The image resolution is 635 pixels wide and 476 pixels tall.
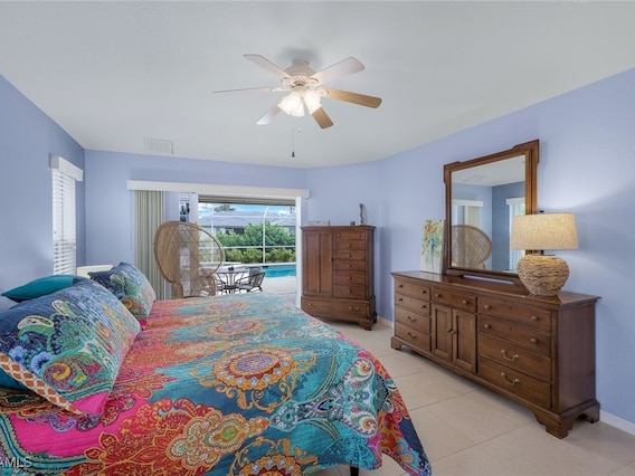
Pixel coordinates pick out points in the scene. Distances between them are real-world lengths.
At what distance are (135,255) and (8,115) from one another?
233 cm

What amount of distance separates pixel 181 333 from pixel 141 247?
279cm

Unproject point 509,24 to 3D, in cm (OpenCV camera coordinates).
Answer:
(102, -114, 162)

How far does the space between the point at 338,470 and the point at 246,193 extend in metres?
3.76

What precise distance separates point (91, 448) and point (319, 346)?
100cm

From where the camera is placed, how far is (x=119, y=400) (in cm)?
115

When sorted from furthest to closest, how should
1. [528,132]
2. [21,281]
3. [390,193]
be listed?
[390,193] > [528,132] > [21,281]

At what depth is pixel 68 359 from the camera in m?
1.10

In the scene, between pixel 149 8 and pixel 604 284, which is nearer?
pixel 149 8

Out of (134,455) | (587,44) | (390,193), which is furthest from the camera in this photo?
(390,193)

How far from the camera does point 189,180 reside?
14.2ft

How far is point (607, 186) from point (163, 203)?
15.6 feet

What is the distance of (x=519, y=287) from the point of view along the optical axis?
2.56m

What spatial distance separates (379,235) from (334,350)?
3.22 meters

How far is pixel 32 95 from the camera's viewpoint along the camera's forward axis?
2309mm

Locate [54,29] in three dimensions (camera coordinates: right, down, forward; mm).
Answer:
(-1425, -1127, 1598)

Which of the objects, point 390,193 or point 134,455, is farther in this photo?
point 390,193

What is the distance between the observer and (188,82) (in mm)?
2182

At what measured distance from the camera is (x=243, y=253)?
9439mm

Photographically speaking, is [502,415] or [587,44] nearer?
[587,44]

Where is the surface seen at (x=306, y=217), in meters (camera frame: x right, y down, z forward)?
(-0.19, -0.36, 5.15)

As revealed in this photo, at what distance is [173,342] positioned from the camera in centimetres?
174

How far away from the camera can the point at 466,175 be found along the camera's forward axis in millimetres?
3247
